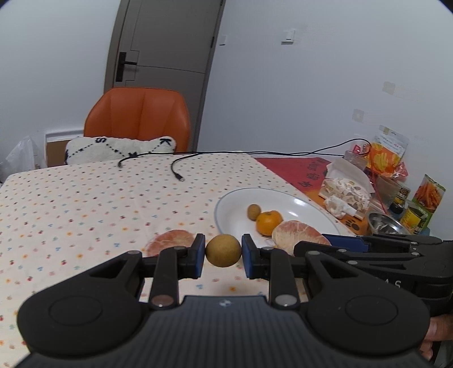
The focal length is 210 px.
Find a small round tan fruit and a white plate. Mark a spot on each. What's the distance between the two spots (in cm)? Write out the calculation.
Small round tan fruit: at (222, 252), depth ≈ 14.4 cm
White plate: at (230, 212), depth ≈ 33.7 cm
Offset across the image ≈ 1.2 cm
Depth offset = 33.7 - 14.4 = 19.3 cm
Straight-line distance = √(offset across the image² + depth offset²) = √(1.2² + 19.3²) = 19.3 cm
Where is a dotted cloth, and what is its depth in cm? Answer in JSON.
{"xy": [66, 220], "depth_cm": 26.1}
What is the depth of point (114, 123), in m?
0.809
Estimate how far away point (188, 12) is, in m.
1.272
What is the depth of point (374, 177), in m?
0.532
